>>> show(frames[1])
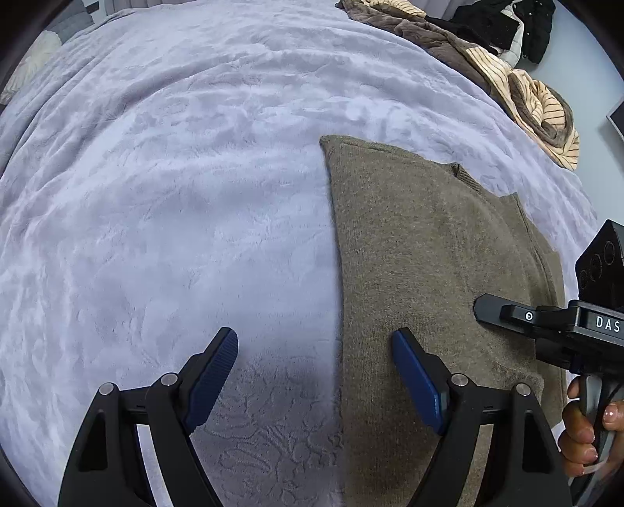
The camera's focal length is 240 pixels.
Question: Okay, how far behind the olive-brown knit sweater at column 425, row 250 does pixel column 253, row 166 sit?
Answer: The front-to-back separation from the olive-brown knit sweater at column 425, row 250 back to pixel column 253, row 166 is 24 mm.

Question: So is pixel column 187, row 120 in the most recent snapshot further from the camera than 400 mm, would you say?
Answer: no

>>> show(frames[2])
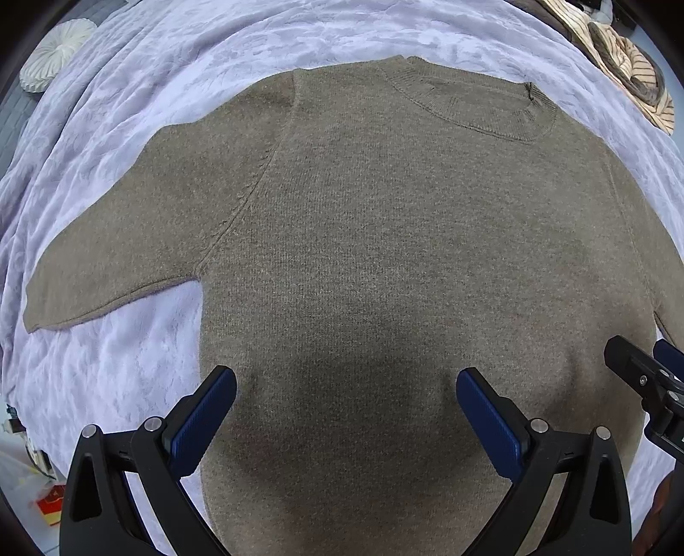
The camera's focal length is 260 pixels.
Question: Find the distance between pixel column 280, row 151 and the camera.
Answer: The depth at pixel column 280, row 151 is 224 mm.

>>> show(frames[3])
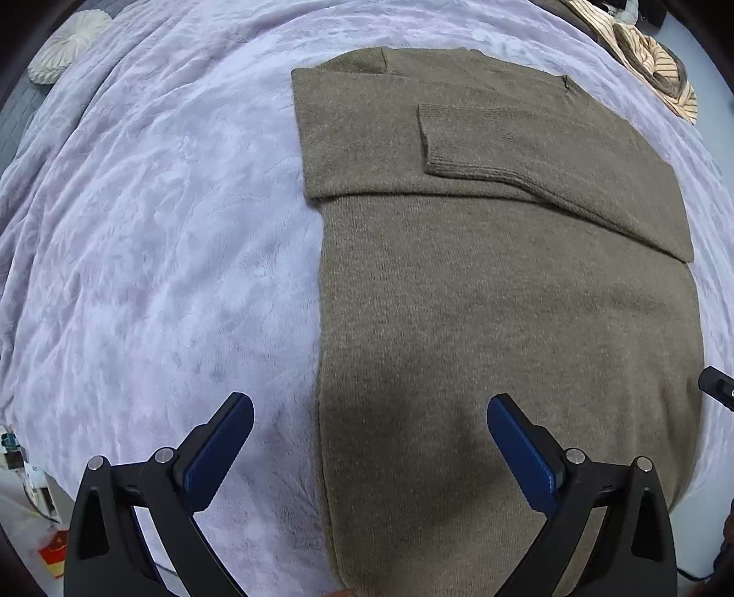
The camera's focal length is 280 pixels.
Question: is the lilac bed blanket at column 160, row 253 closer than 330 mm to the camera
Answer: yes

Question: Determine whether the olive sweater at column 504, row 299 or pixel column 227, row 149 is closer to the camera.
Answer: Between pixel column 227, row 149 and the olive sweater at column 504, row 299, the nearer to the camera turns out to be the olive sweater at column 504, row 299.

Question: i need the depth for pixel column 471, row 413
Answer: Pixel column 471, row 413 appears at a camera distance of 152 mm.

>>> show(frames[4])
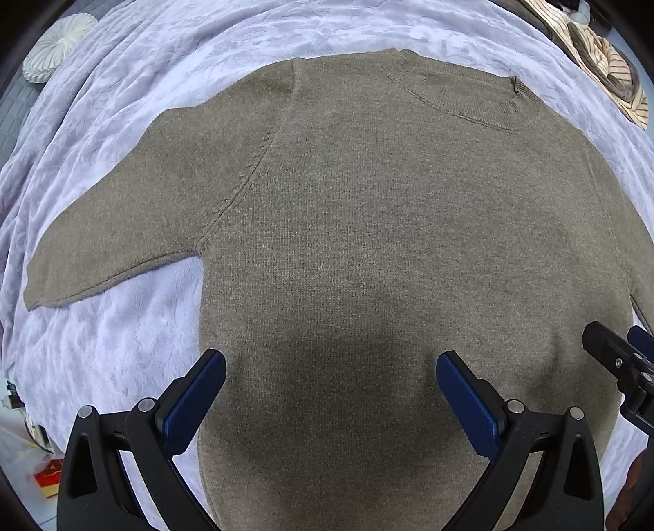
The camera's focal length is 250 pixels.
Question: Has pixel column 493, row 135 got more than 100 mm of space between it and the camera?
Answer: yes

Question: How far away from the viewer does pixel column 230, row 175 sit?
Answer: Looking through the camera, pixel column 230, row 175 is about 207 mm away.

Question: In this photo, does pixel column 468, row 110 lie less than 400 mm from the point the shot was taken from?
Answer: yes

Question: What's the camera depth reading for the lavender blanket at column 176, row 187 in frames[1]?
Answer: The depth at the lavender blanket at column 176, row 187 in frames[1] is 163 mm.

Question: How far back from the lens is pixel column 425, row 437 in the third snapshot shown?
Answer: Along the camera's viewing axis, pixel column 425, row 437 in the third snapshot shown is 154 mm out.

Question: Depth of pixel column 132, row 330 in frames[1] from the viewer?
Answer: The distance from the camera to pixel column 132, row 330 in frames[1] is 132 mm.

